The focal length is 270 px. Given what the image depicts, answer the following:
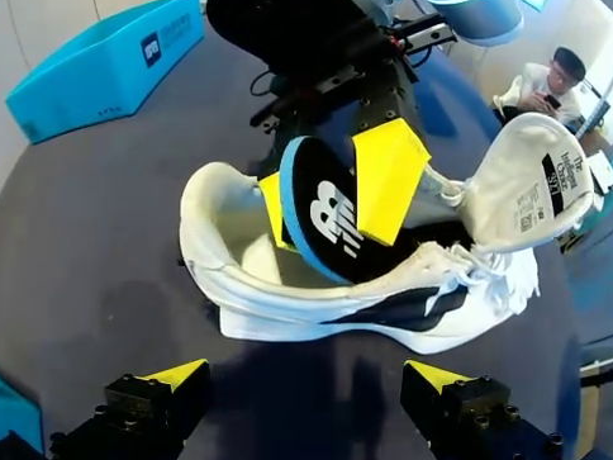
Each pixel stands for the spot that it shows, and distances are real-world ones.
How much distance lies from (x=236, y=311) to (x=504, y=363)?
250 millimetres

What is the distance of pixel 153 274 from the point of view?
204mm

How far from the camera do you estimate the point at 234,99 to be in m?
0.339

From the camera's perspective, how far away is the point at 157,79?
0.362 metres

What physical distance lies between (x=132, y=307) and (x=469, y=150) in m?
0.454

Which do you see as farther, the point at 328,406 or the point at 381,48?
the point at 328,406

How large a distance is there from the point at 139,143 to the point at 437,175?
1.104ft

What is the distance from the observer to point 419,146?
8.9 cm

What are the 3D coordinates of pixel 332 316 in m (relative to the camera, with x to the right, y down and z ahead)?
(0.013, 0.044, 0.132)

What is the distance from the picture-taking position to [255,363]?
0.579 ft

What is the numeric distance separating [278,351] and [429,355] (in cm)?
12.5

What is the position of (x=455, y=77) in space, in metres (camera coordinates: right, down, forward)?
(0.342, -0.370, 0.485)

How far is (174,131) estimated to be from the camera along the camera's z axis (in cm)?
30.0

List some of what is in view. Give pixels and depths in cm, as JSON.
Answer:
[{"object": "blue-edged black insole", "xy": [329, 213], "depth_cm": 10.1}]

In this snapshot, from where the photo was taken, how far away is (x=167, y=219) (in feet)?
0.762

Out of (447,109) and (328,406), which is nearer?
(328,406)

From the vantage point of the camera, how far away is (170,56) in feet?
1.250

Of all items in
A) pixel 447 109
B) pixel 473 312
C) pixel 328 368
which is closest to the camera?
pixel 473 312
